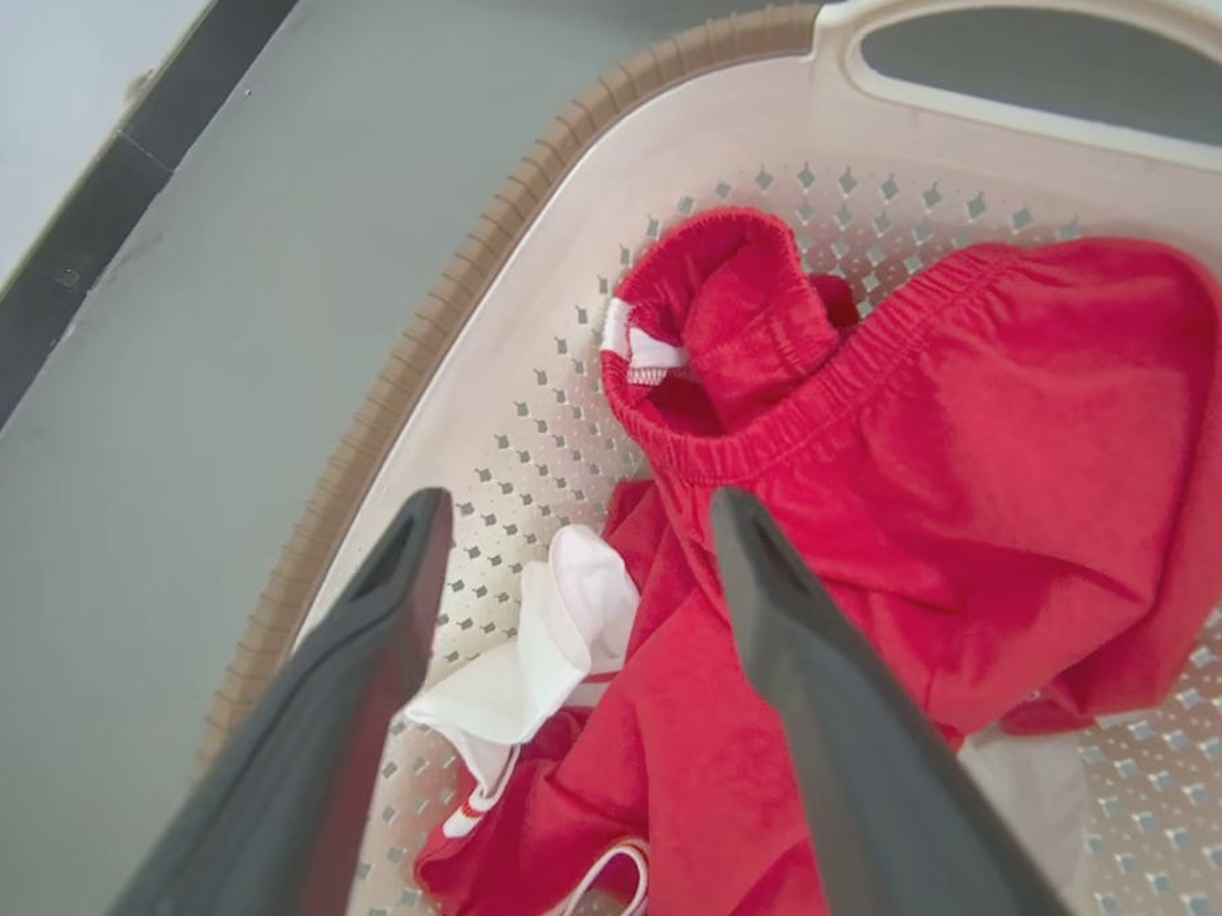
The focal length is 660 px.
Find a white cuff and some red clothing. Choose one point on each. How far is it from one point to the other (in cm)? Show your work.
White cuff: pixel (543, 647), depth ~ 24.1 cm
Red clothing: pixel (1012, 459), depth ~ 17.8 cm
Gap in the image plane ~ 15.2 cm
Depth gap = 24.1 - 17.8 = 6.3 cm
Total distance = sqrt(gap in the image plane**2 + depth gap**2) = sqrt(15.2**2 + 6.3**2) = 16.5 cm
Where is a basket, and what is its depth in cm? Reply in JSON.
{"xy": [491, 258], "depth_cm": 19.5}
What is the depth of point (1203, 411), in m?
0.159
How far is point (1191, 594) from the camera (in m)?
0.160
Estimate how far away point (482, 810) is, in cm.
22.4
